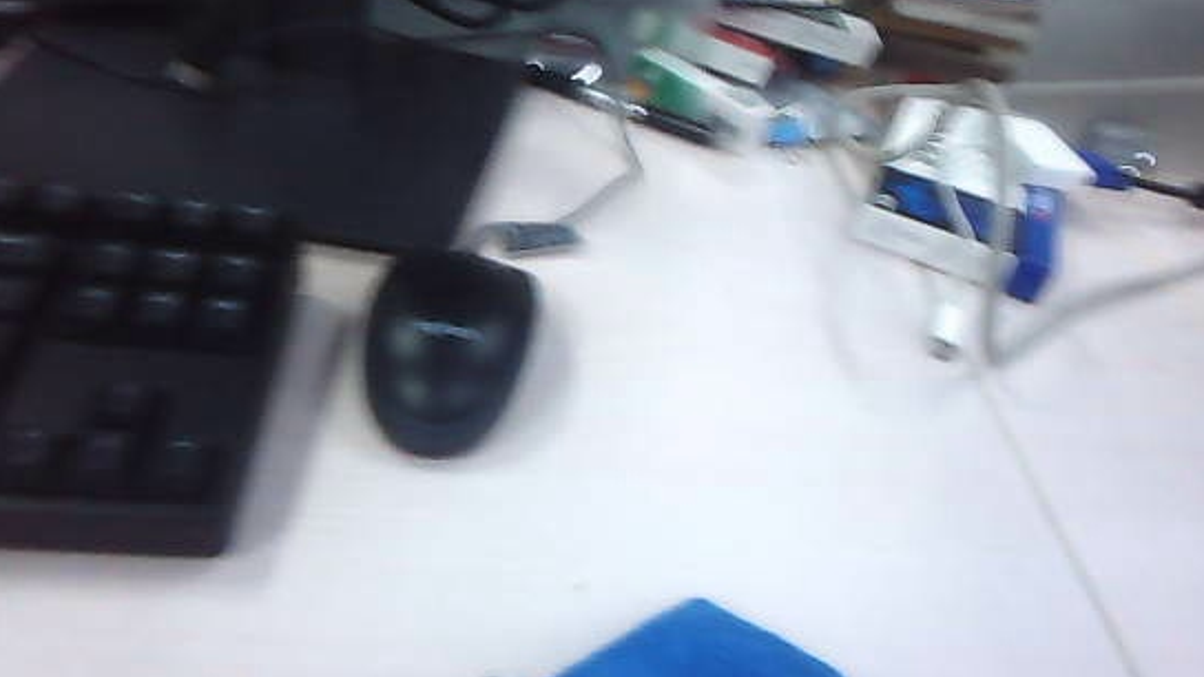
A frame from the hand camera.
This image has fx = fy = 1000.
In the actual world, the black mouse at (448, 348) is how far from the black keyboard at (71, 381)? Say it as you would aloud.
Eleven centimetres

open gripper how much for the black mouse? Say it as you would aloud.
Five centimetres

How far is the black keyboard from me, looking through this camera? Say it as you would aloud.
Thirty centimetres

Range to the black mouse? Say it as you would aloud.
Thirty-four centimetres

